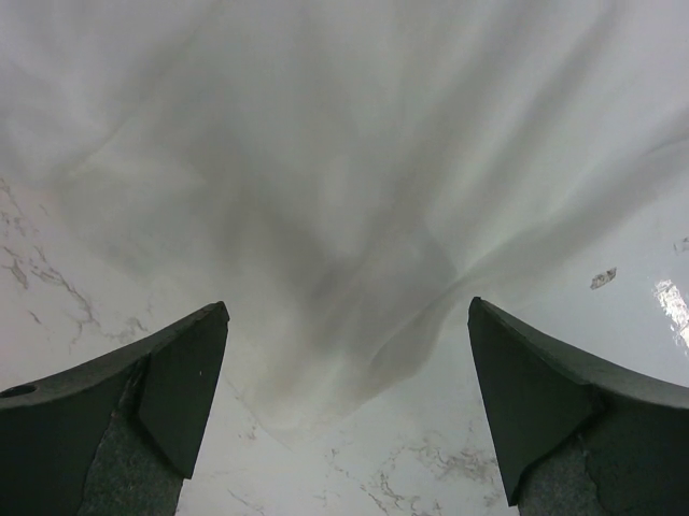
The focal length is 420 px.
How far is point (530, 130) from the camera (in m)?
0.142
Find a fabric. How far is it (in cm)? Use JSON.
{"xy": [340, 169], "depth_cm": 15.2}
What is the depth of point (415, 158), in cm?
14.9
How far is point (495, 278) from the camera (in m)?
0.166
